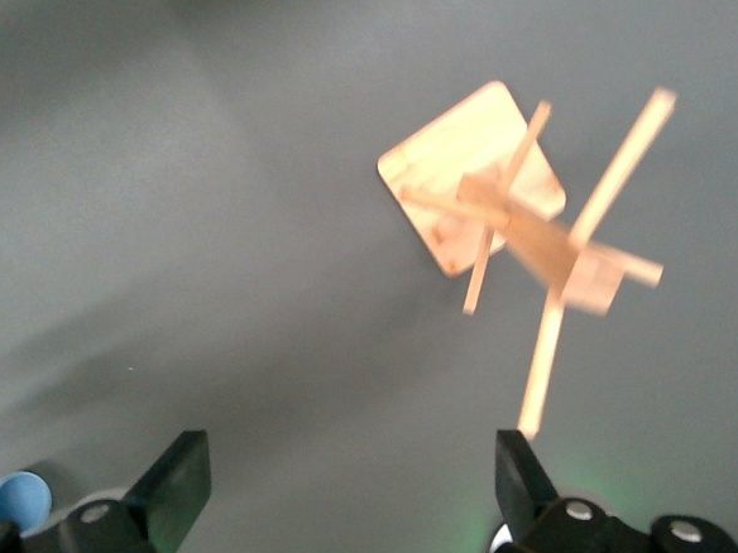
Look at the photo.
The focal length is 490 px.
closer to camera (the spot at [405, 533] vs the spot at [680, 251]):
the spot at [680, 251]
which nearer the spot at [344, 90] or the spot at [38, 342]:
the spot at [344, 90]
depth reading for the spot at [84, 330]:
61.5 cm
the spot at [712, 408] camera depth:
64.1 cm
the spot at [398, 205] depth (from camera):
56.4 cm
